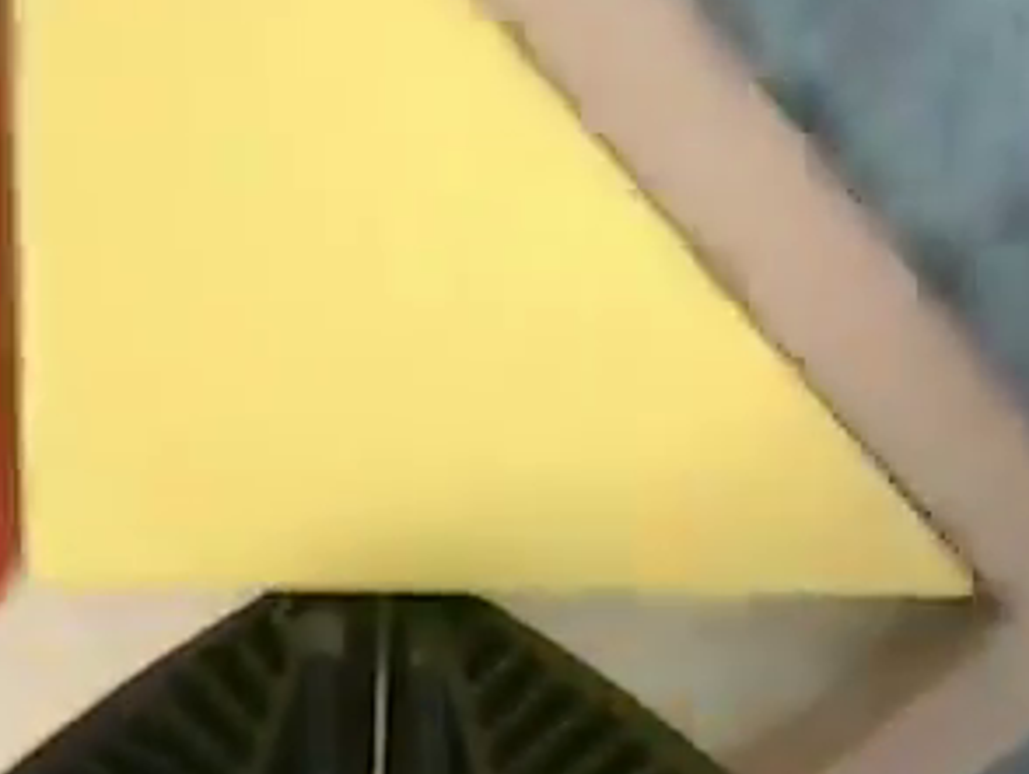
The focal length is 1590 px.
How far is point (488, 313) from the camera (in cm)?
10.7
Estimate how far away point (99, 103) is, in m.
0.100
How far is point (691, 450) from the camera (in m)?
0.112
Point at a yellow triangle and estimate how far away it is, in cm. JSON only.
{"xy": [372, 330], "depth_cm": 10.7}
